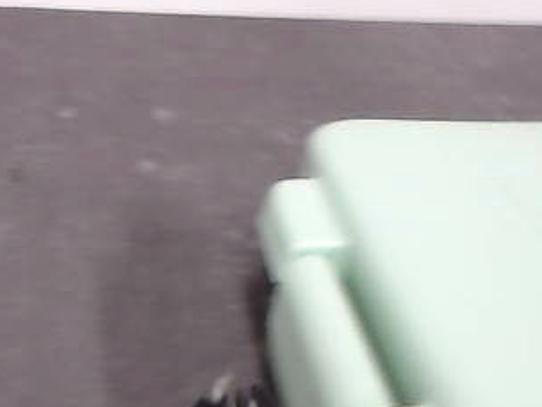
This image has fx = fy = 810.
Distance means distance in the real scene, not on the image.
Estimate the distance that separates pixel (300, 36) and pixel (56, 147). 277 mm
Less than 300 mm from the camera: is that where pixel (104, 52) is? no
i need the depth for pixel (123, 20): 677 mm
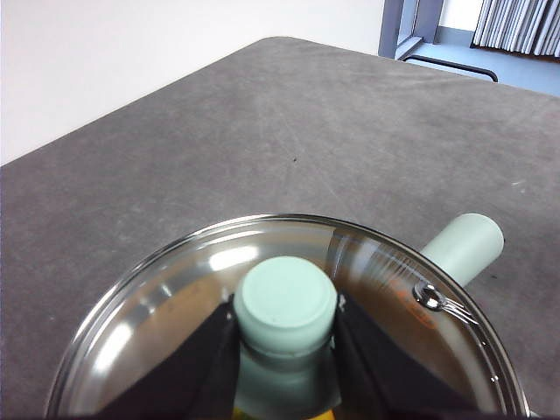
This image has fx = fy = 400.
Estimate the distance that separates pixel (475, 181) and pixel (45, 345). 453 mm
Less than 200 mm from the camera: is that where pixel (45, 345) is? no
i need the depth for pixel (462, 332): 156 mm
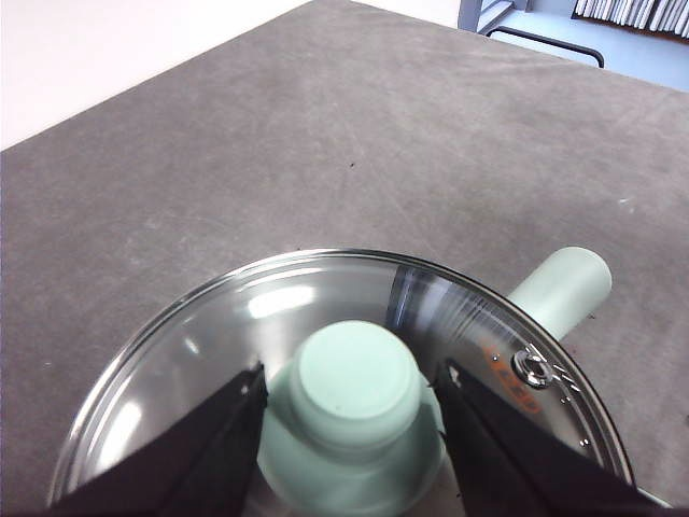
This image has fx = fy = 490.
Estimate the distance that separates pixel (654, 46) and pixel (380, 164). 2895 mm
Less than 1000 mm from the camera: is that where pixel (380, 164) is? yes
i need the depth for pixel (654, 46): 2653 mm
